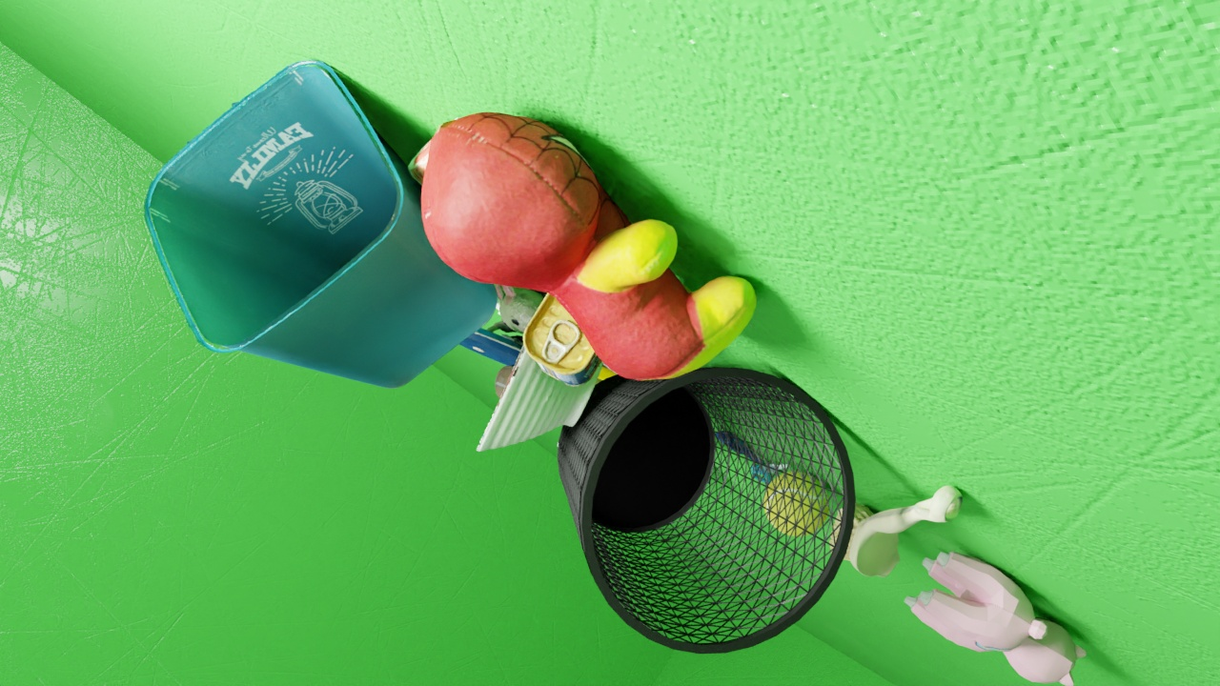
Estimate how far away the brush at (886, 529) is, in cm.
75.7
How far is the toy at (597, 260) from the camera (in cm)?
54.1
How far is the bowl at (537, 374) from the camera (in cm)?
77.3
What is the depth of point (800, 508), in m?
0.854
